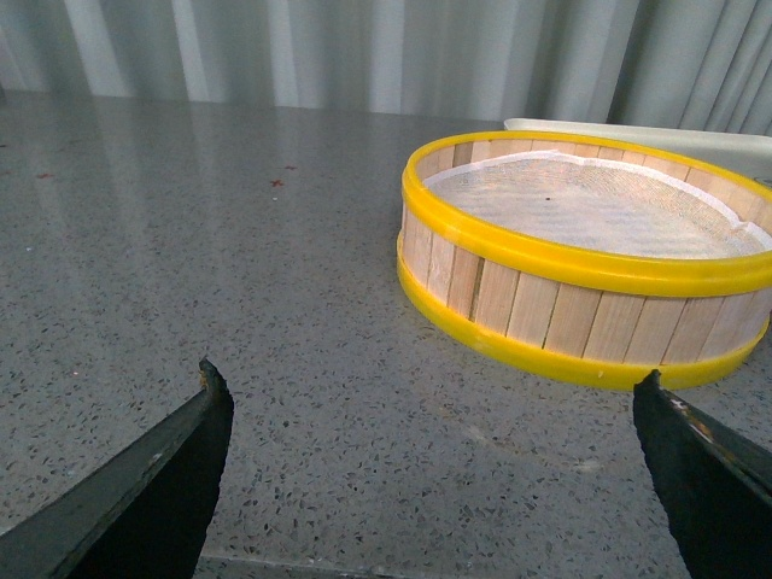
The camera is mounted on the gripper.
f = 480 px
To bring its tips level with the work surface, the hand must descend 8 centimeters.
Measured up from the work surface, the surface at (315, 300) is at 0 centimeters.
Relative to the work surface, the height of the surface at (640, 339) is 3 centimeters.
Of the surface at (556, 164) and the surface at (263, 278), the surface at (263, 278) is lower.
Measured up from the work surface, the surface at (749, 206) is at 5 centimeters.
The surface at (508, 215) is 3 centimeters above the work surface.
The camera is 15 centimeters above the work surface.
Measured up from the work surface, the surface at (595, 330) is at 3 centimeters.
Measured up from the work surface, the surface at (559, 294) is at 4 centimeters.
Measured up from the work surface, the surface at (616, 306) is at 4 centimeters.
